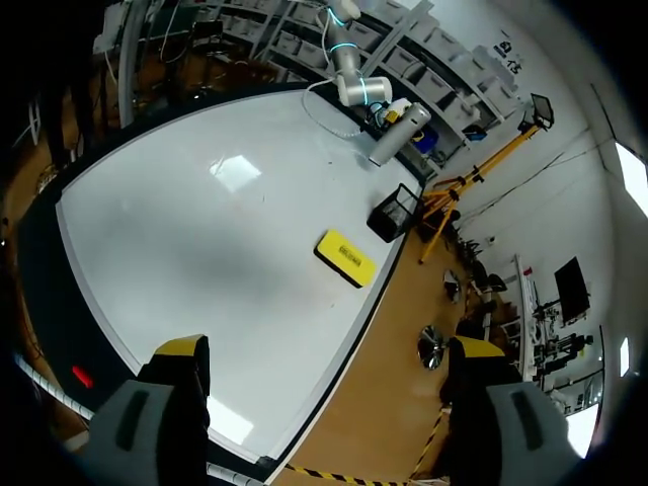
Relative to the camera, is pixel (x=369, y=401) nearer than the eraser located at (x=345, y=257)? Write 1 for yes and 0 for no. 0
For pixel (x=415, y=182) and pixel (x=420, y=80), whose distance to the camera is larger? pixel (x=420, y=80)
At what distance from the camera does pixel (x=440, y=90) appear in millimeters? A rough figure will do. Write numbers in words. one thousand two hundred twenty-eight millimetres
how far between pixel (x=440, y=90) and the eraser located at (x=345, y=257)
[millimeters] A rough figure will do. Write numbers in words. one thousand eight hundred nineteen millimetres
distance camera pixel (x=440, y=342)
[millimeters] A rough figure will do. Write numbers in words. one thousand four hundred sixty-six millimetres
